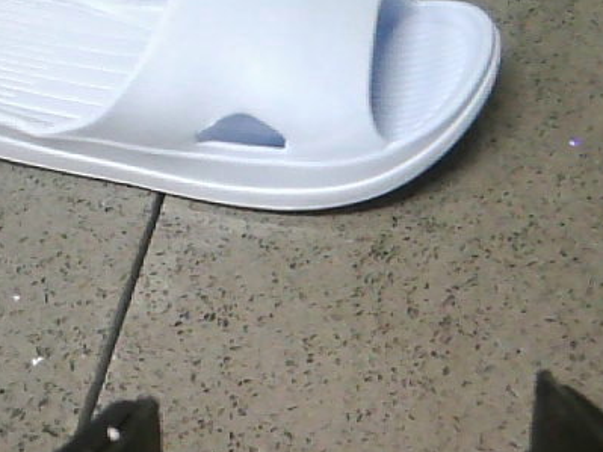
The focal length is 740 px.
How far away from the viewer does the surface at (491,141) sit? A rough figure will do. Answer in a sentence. Seen from the camera, the surface at (491,141) lies at a depth of 0.29 metres.
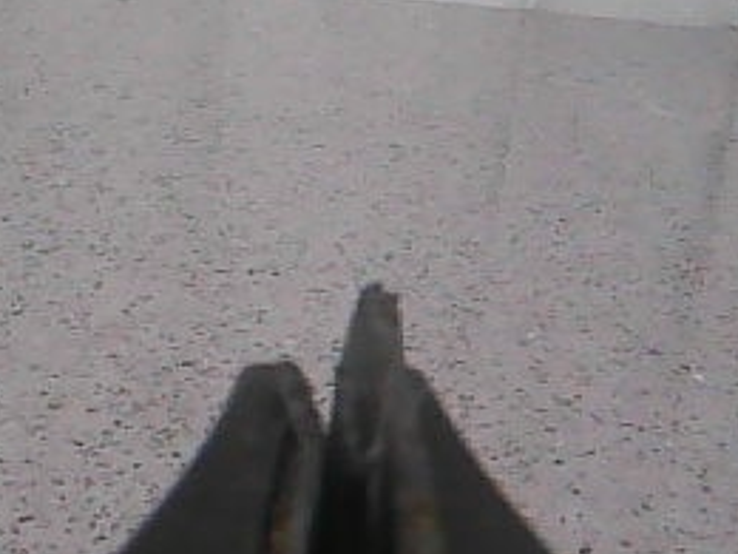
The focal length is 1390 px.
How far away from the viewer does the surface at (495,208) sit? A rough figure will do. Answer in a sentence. Seen from the camera, the surface at (495,208) lies at a depth of 0.47 metres.
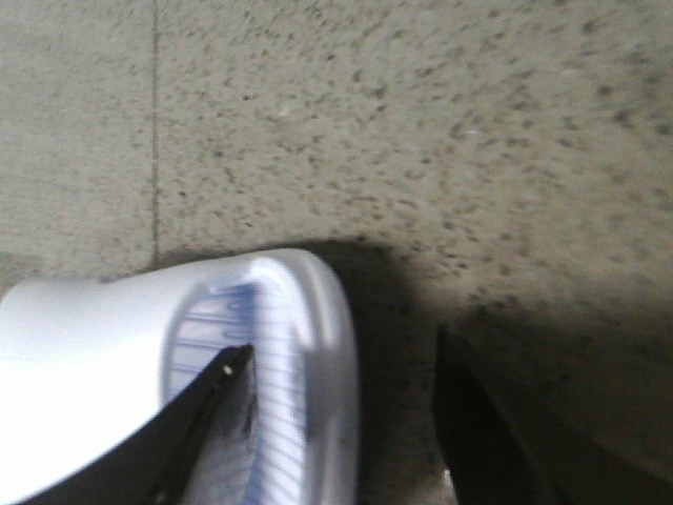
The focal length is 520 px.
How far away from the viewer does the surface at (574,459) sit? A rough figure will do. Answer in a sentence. Seen from the camera, the surface at (574,459) lies at a depth of 0.07 metres.
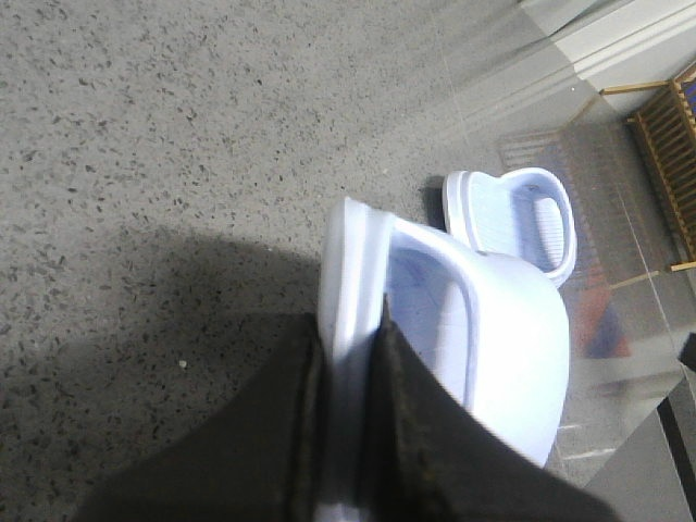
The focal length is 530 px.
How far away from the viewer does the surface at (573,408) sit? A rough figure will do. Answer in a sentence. Seen from the camera, the surface at (573,408) lies at a depth of 0.47 metres.
